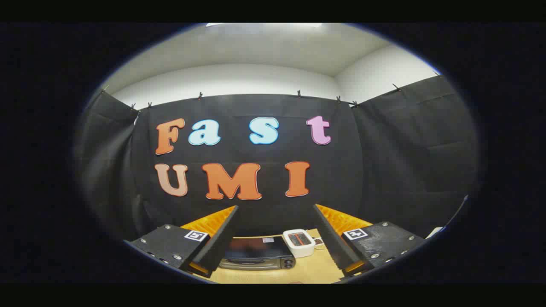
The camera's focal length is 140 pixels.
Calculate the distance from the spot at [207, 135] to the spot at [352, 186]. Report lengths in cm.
Best guess: 120.2 centimetres.
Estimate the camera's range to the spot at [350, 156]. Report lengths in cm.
Looks like 103.7 centimetres.
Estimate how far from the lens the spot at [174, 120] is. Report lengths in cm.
The spot at [174, 120] sits about 82.5 centimetres away.
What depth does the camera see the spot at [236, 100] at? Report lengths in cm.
Estimated at 91.5 centimetres.
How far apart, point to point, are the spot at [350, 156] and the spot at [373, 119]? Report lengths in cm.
Roughly 44.8 centimetres.
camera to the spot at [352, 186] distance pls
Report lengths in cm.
Approximately 101.0 centimetres.
